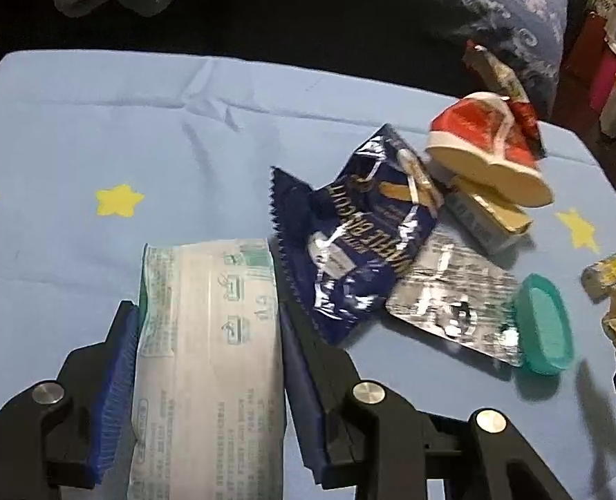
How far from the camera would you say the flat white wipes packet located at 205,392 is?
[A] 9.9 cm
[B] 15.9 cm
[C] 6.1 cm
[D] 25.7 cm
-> [A]
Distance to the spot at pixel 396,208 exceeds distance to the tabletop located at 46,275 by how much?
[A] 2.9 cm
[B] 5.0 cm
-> [B]
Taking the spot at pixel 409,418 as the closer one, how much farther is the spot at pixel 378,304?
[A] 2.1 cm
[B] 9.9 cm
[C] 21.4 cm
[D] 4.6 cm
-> [B]
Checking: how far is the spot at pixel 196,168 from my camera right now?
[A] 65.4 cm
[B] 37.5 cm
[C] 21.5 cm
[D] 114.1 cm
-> [C]
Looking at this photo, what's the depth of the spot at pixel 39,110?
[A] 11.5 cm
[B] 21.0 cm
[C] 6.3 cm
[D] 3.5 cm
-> [B]
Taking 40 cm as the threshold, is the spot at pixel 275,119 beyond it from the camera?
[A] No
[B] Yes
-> [A]
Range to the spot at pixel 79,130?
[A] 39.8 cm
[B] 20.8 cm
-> [B]
